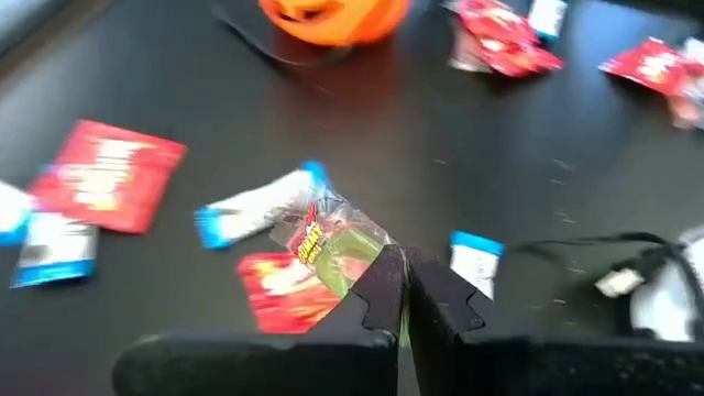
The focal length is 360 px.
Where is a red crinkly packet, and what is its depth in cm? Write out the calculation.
Position in the image: (103, 182)
Endpoints: (56, 160), (163, 191)
Size in the image = √((163 − 56)² + (191 − 160)²) = 111 px
Physical size ≈ 8.1 cm
Distance = focal length × physical size ÷ size in the image = 360 × 8.1 ÷ 111 = 26.3 cm
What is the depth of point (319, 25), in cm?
33.0
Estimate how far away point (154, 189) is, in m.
0.27
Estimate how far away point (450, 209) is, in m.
0.28
